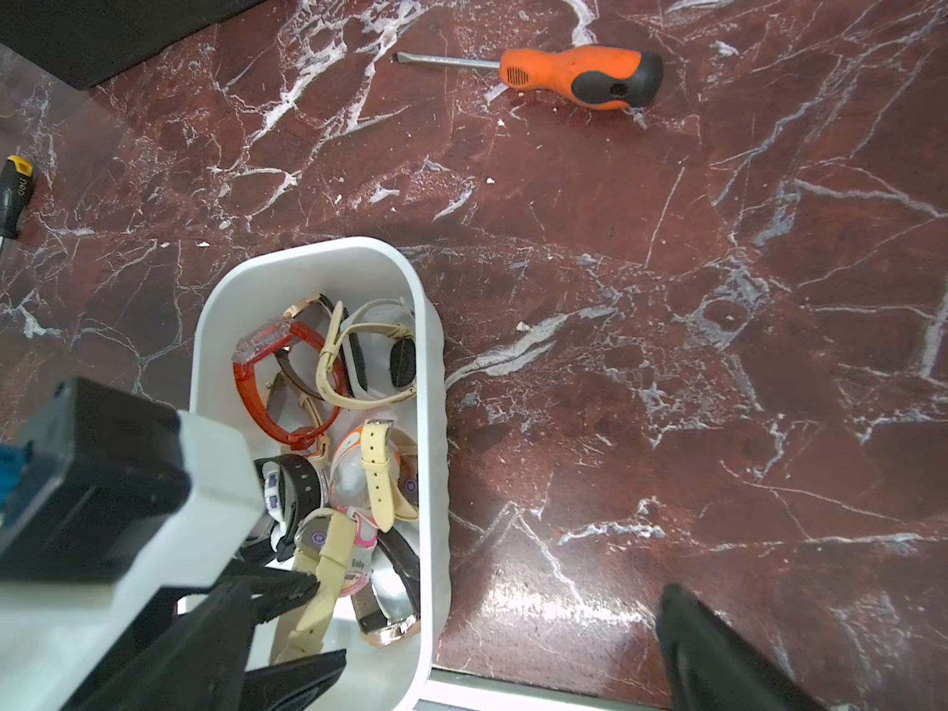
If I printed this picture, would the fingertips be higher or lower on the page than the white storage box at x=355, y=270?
lower
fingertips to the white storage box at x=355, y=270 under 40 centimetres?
yes
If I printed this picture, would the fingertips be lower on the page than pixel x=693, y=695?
no
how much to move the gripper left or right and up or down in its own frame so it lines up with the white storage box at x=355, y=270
left 5.9 centimetres, up 2.1 centimetres
